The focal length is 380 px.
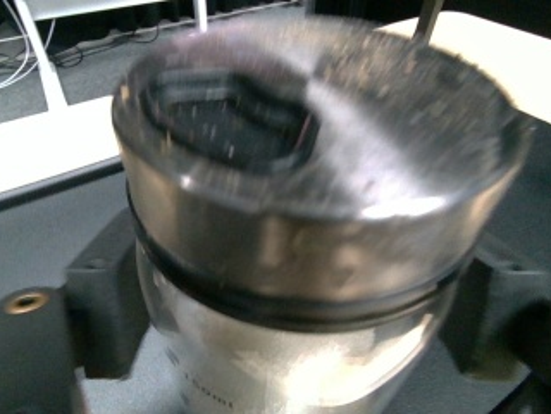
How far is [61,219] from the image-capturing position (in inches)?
6.80

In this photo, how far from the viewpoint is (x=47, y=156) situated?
219 mm

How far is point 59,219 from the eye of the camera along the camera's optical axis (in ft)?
0.566

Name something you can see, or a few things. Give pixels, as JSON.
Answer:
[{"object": "shaker jar", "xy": [315, 214]}]

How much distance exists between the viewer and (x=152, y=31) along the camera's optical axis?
4.698 ft

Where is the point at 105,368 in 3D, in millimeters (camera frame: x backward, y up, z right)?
(-72, -32, -34)

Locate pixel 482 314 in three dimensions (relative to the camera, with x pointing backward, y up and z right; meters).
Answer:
(-0.072, -0.020, 0.039)

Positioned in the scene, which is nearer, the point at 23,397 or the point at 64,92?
the point at 23,397

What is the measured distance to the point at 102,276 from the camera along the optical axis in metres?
0.068

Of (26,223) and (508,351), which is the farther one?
(26,223)

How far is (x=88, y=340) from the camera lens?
70mm

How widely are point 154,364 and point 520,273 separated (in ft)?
0.359

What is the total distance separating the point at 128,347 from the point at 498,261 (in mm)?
73

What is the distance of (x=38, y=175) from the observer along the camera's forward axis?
205 millimetres

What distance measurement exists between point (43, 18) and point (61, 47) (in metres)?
0.172

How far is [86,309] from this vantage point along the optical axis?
0.227ft

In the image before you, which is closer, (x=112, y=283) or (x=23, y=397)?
(x=23, y=397)
